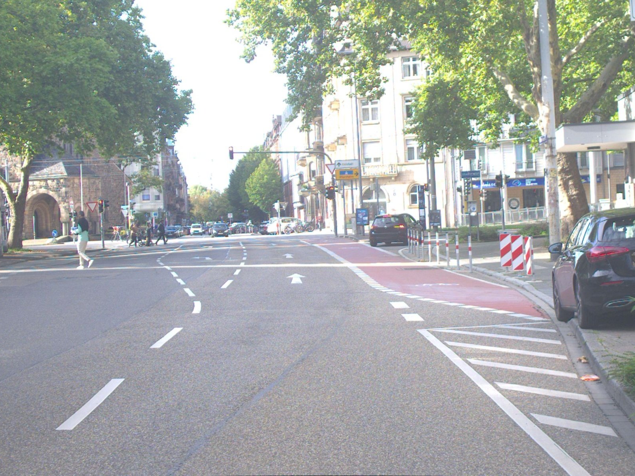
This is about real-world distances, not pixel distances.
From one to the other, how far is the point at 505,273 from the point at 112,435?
22909mm

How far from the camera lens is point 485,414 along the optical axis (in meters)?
10.2

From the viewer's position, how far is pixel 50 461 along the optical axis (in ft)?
27.8

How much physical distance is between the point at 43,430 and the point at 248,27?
37.9 metres

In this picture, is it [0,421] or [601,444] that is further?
[0,421]

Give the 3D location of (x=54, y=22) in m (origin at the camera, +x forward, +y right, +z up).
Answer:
(60.98, -11.78, 9.62)

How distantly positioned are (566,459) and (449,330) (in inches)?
358

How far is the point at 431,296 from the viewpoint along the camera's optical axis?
24.7m

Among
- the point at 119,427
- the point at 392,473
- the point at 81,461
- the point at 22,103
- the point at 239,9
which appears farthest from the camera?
the point at 22,103

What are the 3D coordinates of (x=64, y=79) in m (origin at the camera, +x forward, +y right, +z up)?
(59.89, -11.13, 6.95)

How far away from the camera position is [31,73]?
61.0 metres

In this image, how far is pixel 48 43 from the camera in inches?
2402

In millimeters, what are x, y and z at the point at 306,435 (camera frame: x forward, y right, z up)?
(9365, -75, -1349)

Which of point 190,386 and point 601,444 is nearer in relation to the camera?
point 601,444

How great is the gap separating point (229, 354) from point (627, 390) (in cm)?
525

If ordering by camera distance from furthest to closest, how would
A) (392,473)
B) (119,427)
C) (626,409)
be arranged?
(626,409), (119,427), (392,473)

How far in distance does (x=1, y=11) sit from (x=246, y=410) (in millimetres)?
48949

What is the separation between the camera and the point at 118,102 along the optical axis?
64.5 m

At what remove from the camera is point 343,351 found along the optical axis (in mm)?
14947

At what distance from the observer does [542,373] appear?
42.1 ft

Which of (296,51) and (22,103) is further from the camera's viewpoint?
(22,103)

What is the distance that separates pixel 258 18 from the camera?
152 feet

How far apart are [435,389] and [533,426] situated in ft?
7.01
